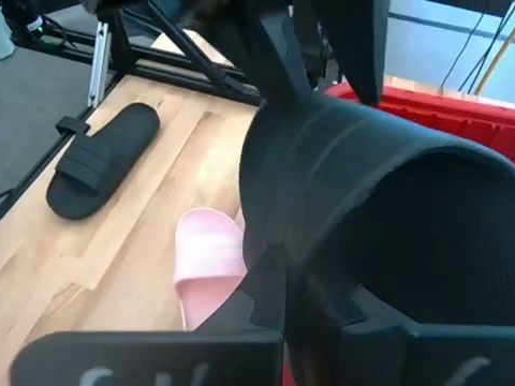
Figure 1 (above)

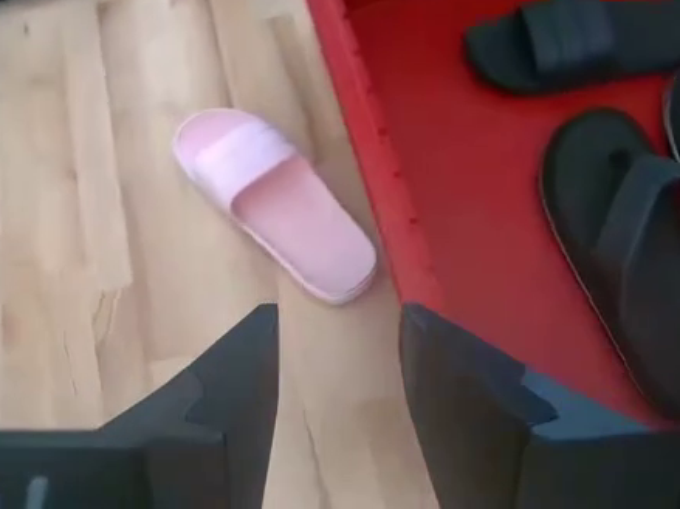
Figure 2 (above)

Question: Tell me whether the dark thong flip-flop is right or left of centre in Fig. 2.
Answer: right

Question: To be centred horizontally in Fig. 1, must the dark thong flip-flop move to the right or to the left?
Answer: right

